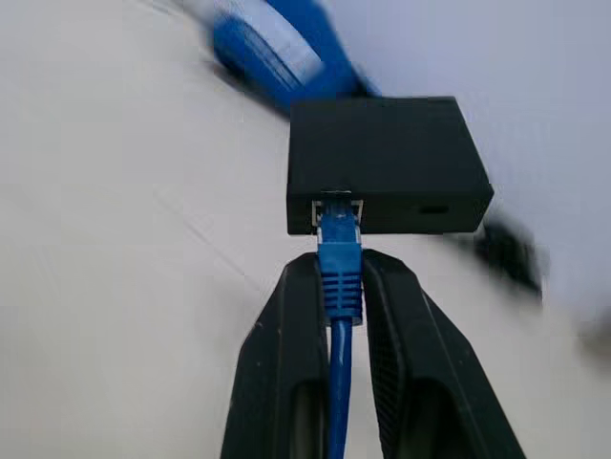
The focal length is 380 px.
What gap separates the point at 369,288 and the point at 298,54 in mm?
507

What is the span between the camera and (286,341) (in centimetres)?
6.4

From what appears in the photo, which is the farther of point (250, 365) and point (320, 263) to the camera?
point (320, 263)

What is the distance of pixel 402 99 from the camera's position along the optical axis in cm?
12.2

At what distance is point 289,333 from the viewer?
0.214ft

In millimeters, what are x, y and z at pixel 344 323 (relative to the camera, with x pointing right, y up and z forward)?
(10, -22, 90)

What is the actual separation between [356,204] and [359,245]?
13 millimetres

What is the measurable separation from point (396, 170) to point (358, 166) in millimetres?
10

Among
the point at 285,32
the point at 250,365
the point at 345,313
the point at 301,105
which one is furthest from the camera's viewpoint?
the point at 285,32

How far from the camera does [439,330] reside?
2.60 inches

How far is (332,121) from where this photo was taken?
0.381 feet

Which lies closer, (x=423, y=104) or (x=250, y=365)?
(x=250, y=365)

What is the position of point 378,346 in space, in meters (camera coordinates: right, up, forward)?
(0.015, -0.023, 0.073)

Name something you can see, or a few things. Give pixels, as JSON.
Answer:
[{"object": "blue Ethernet cable", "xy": [341, 287]}]

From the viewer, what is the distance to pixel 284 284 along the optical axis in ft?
0.258

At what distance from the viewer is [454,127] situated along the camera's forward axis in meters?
0.113

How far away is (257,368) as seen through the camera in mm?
62
